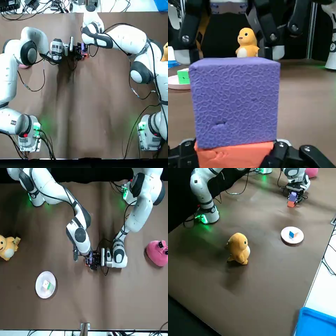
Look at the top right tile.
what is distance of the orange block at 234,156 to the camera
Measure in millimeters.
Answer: 93 millimeters, roughly.
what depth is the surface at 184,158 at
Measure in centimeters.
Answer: About 7.9 centimeters.
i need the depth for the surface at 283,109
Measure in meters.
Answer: Depth: 0.297 meters.
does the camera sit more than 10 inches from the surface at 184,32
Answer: No.
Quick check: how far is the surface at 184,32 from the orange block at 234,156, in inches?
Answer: Around 4.0 inches, point to point.
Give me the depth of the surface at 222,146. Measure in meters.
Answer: Maybe 0.091 meters.
